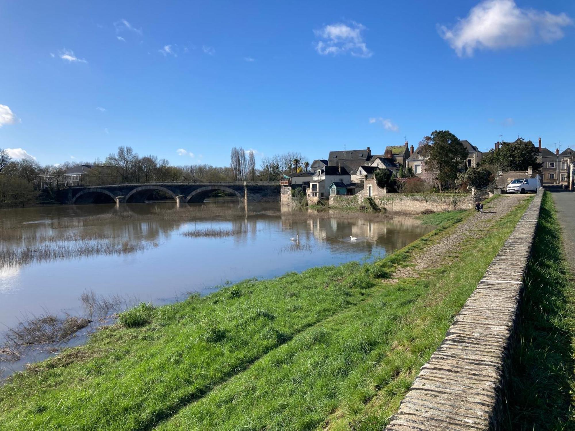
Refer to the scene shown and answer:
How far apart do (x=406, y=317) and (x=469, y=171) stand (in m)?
33.5

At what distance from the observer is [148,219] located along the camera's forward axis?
4022cm

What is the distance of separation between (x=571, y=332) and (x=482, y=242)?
343 inches

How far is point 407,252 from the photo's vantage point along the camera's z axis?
13.5 meters

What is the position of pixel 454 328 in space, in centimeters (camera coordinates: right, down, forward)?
(161, 110, 344)

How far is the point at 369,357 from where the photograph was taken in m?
5.03

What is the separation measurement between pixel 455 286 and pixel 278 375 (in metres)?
3.46

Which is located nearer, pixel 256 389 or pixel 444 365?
pixel 444 365

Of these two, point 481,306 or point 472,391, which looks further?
point 481,306

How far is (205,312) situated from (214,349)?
119 inches

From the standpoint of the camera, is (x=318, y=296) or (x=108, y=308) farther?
(x=108, y=308)

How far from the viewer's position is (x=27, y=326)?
402 inches

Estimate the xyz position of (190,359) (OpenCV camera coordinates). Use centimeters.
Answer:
(-170, 253, 622)

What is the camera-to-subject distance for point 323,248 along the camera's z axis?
20531mm

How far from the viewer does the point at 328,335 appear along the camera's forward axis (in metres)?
6.44

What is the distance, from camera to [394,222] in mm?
31734

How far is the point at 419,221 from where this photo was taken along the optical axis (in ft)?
102

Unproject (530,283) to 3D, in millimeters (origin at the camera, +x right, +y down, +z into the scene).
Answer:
(3290, 915, 4805)

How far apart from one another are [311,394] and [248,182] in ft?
210

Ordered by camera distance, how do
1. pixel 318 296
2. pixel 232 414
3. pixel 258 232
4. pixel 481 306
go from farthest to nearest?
pixel 258 232 → pixel 318 296 → pixel 232 414 → pixel 481 306

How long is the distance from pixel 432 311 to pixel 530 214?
8823mm

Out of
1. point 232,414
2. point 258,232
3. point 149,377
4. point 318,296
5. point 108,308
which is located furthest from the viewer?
point 258,232

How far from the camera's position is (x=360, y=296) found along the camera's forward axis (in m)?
9.05
